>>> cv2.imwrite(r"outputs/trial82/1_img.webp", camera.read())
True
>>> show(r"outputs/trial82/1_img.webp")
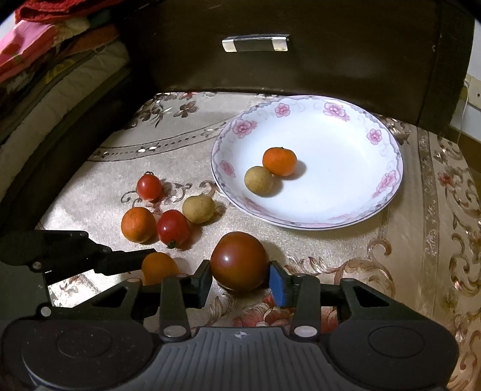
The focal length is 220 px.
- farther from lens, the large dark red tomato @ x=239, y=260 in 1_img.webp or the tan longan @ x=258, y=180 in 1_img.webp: The tan longan.
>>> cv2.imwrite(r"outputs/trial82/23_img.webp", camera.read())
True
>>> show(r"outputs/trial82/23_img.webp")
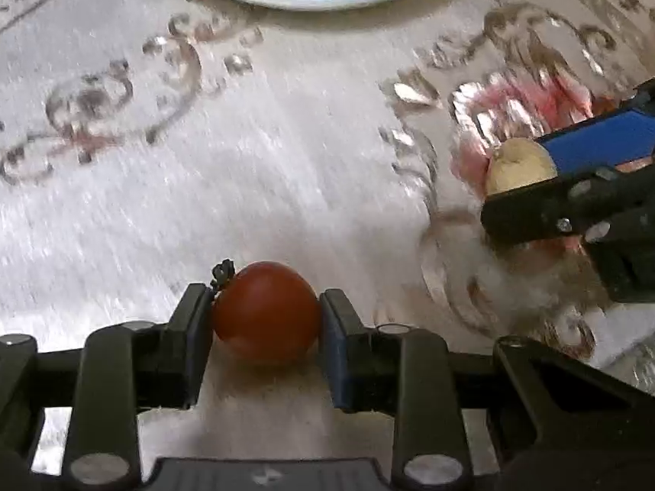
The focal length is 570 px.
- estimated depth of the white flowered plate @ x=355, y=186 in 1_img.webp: 181 millimeters.
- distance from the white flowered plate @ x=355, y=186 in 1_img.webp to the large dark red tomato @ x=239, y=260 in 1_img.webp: 127 millimeters.
